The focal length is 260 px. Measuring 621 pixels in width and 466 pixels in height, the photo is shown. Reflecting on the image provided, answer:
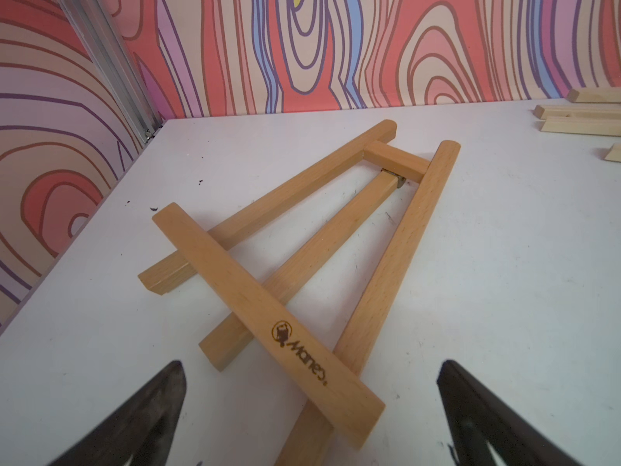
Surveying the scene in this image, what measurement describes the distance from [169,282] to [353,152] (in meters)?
0.20

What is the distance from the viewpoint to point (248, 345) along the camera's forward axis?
181 millimetres

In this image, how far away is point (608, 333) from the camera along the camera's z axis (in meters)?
0.17

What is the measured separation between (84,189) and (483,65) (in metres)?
0.58

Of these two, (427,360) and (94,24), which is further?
(94,24)

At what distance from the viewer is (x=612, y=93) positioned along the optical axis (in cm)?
33.2

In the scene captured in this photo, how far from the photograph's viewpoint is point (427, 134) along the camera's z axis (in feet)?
1.07

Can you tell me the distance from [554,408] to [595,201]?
0.645 ft

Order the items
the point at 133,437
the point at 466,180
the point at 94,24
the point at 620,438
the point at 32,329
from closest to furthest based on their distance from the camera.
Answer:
the point at 133,437, the point at 620,438, the point at 32,329, the point at 466,180, the point at 94,24

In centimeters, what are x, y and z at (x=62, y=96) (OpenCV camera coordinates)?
(-30.3, -15.6, 31.7)

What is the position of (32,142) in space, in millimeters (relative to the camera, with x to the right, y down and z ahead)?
(-306, -93, 286)

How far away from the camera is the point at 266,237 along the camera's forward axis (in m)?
0.24

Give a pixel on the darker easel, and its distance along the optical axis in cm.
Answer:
(261, 307), 14.7 cm

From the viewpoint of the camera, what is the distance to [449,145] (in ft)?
0.81

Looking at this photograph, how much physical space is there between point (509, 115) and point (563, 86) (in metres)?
0.14

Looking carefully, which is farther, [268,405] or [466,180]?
[466,180]

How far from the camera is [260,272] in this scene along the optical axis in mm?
219

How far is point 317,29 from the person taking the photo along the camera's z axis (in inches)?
13.92
